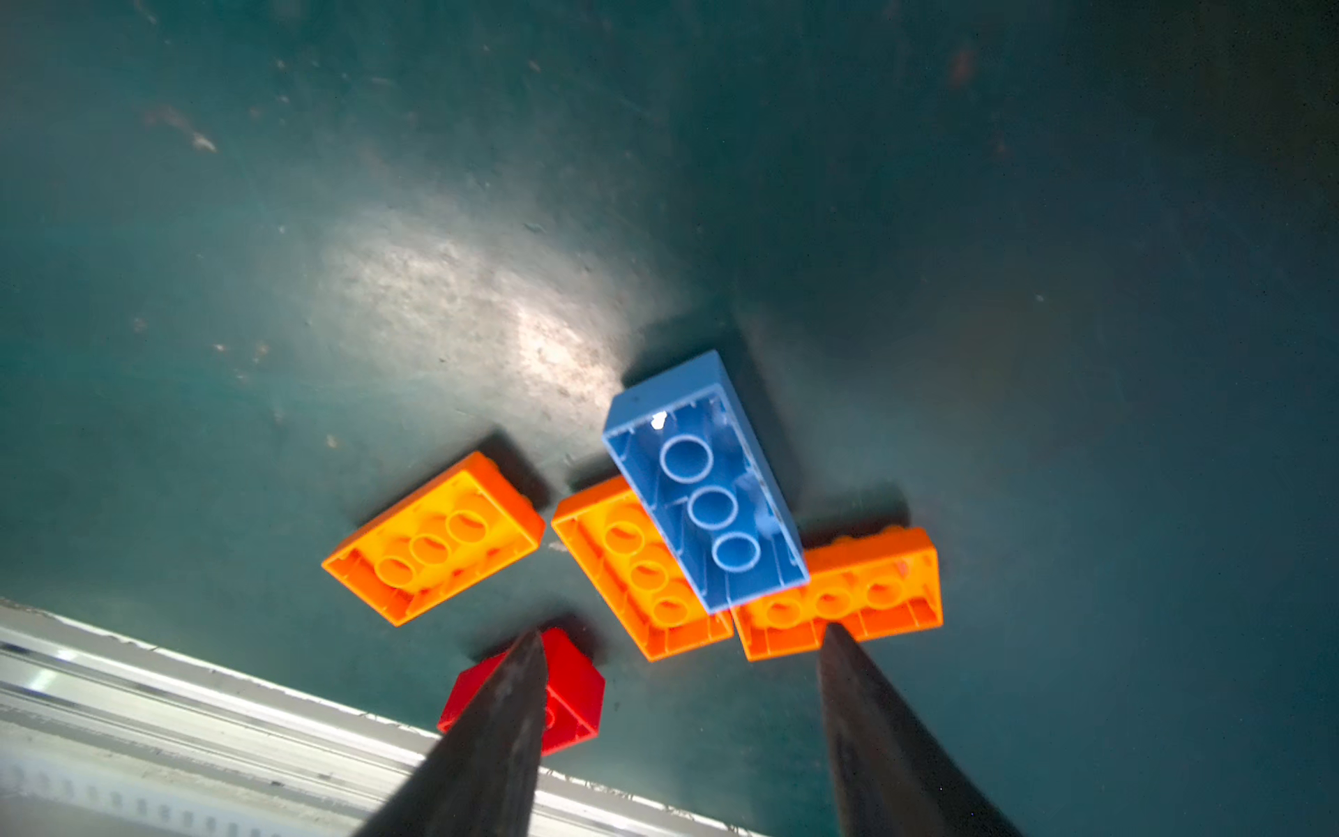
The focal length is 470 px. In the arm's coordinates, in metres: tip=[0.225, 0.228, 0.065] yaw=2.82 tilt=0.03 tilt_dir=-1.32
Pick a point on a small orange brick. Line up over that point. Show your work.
Small orange brick: pixel (872, 588)
Where the gripper would land: (672, 542)
Gap right in the picture ≈ 0.066 m
Gap up in the picture ≈ -0.031 m
Picture right, in the arm's axes = (cos(yaw), sin(yaw)) = (cos(2.82), sin(2.82)) = (-0.949, 0.316)
Picture up, in the arm's axes = (-sin(yaw), cos(yaw)) = (-0.316, -0.949)
Move = gap right · picture right + gap up · picture up = 0.066 · (-0.949, 0.316) + (-0.031) · (-0.316, -0.949) = (-0.053, 0.050) m
Target = tip + move = (0.225, 0.228) + (-0.053, 0.050) = (0.172, 0.278) m
Length of the move = √((-0.053)² + 0.050²) = 0.073 m
Lined up before moving (within 0.02 m)? 0.073 ≥ 0.02, so no
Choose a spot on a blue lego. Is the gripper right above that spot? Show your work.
Blue lego: pixel (681, 443)
Where the gripper would land: (672, 542)
Gap right in the picture ≈ 0.002 m
Gap up in the picture ≈ 0.025 m
Picture right, in the arm's axes = (cos(yaw), sin(yaw)) = (cos(2.82), sin(2.82)) = (-0.949, 0.316)
Picture up, in the arm's axes = (-sin(yaw), cos(yaw)) = (-0.316, -0.949)
Move = gap right · picture right + gap up · picture up = 0.002 · (-0.949, 0.316) + 0.025 · (-0.316, -0.949) = (-0.010, -0.023) m
Target = tip + move = (0.225, 0.228) + (-0.010, -0.023) = (0.215, 0.205) m
Length of the move = √((-0.010)² + (-0.023)²) = 0.025 m
Lined up (within 0.02 m)? 0.025 ≥ 0.02, so no
